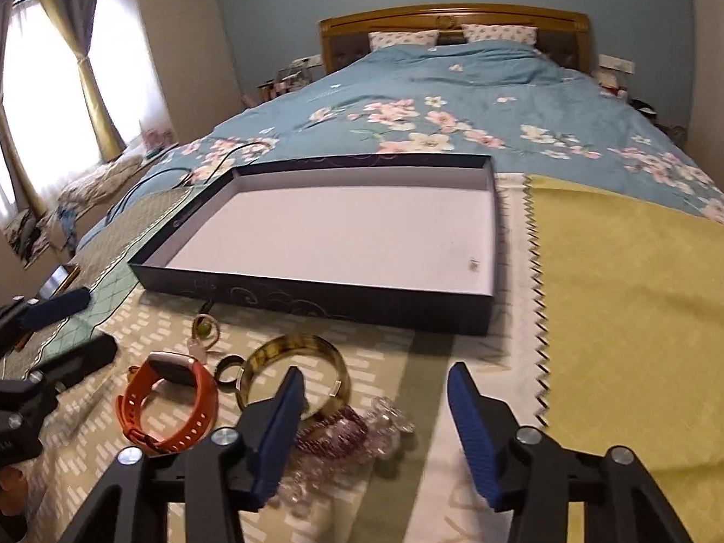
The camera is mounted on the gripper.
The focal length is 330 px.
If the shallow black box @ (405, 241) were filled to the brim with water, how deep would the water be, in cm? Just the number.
2.9
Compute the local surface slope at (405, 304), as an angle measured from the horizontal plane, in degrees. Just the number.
88
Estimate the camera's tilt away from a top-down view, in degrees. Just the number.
50
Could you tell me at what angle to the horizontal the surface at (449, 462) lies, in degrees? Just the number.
0
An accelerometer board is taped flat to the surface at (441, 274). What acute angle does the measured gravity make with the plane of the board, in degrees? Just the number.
89
